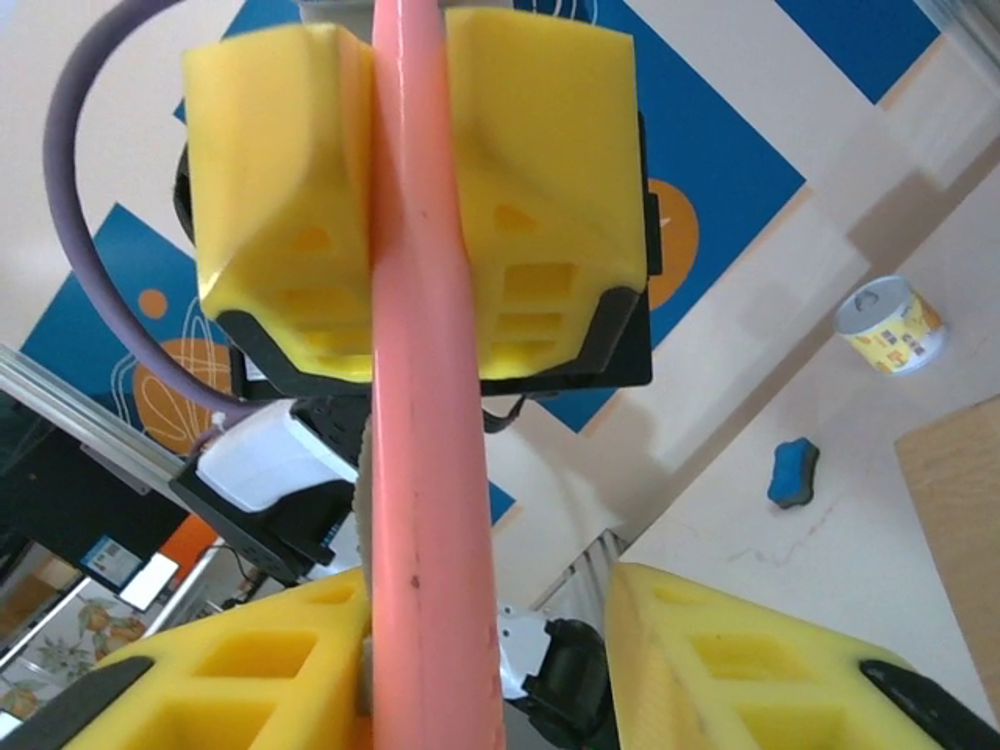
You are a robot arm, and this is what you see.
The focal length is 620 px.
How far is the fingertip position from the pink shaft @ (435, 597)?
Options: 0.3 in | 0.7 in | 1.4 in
1.4 in
